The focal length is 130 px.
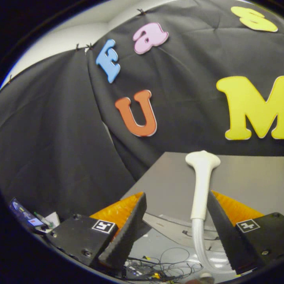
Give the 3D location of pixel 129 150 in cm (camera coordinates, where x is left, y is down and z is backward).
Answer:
(9.4, 7.2, -91.2)

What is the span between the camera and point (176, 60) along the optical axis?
15.31 inches

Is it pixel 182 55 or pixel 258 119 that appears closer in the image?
pixel 258 119

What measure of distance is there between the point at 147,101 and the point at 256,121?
1.625 feet

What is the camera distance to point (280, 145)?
268 mm

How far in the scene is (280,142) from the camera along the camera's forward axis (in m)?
0.266

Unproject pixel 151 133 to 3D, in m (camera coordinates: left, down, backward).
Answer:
(-0.051, -0.052, -0.686)

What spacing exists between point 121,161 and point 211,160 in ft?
2.533

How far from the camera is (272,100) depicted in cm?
23.3

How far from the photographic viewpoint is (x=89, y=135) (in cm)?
81.6

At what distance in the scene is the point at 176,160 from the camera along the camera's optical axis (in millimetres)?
415

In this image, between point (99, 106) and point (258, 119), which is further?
point (99, 106)

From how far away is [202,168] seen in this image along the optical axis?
0.298 metres

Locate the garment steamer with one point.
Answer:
(201, 185)

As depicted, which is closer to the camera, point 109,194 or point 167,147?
point 167,147

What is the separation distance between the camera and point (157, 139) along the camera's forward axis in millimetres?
682

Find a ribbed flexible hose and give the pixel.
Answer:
[198, 244]

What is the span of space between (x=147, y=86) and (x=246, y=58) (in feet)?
1.494

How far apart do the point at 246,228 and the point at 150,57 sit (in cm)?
64.4
